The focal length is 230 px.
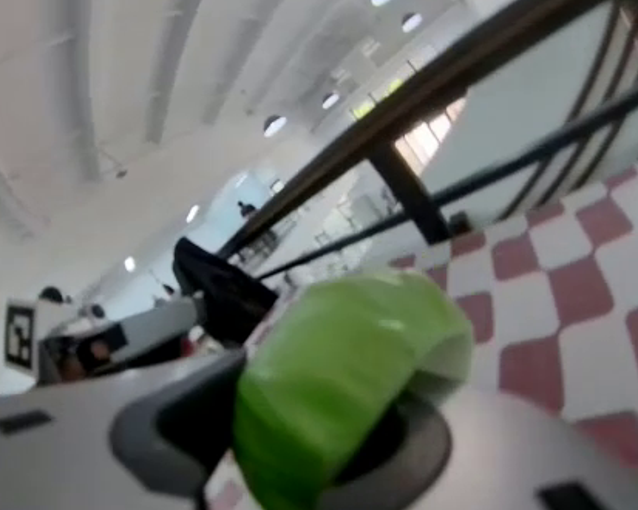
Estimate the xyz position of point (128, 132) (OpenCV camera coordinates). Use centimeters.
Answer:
(-336.6, -222.6, 302.4)

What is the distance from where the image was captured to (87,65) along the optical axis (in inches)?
49.75

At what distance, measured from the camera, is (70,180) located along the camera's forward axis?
243.1cm

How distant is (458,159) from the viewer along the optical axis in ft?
5.260

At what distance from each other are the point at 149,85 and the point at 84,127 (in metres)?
1.281

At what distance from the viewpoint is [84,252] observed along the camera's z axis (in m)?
2.950

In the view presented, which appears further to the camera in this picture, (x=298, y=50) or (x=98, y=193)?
(x=298, y=50)

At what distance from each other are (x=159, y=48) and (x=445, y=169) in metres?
4.021

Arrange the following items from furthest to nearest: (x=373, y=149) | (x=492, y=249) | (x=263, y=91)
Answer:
(x=263, y=91)
(x=373, y=149)
(x=492, y=249)

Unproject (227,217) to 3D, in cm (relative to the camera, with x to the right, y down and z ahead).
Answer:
(-256.8, -107.2, 620.8)

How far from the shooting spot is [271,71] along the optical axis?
491.5cm

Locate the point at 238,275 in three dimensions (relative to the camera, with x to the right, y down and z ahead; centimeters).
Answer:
(-30.0, 8.1, 84.1)

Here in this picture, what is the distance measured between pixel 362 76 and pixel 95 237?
824.7 centimetres

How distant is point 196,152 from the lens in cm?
467.1

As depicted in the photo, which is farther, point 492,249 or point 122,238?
point 122,238

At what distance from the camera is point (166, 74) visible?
2.686 meters

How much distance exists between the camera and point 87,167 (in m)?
2.649

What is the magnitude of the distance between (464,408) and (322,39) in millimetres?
7354

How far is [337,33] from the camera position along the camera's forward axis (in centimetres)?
489.4

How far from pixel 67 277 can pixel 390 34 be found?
31.458ft

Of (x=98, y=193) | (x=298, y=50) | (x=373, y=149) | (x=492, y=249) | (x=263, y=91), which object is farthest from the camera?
(x=263, y=91)

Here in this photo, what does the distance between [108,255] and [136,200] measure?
124.3 cm
